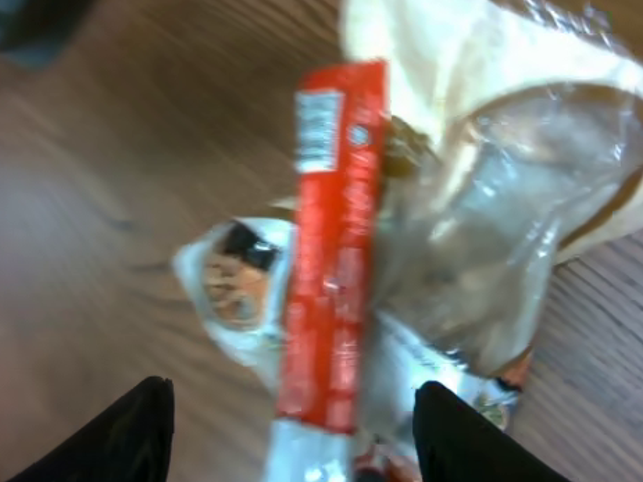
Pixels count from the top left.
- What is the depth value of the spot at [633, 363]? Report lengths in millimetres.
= 152
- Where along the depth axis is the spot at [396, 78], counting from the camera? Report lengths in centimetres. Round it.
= 16
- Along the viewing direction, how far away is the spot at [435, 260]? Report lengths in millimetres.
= 150
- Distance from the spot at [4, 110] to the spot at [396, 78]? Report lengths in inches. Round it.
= 12
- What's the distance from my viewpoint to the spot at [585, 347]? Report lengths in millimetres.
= 158
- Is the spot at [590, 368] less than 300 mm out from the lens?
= yes
